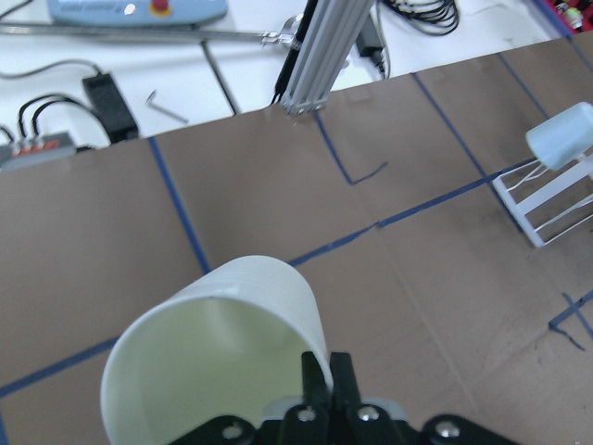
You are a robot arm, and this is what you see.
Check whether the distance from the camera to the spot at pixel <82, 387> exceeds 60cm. No
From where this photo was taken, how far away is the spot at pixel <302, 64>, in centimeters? 57.4cm
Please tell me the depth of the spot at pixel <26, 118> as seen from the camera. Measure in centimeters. 59.7cm
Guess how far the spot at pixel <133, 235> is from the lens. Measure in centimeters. 52.1cm
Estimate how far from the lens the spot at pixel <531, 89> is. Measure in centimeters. 86.6cm
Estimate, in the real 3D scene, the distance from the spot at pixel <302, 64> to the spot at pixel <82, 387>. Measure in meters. 0.462m
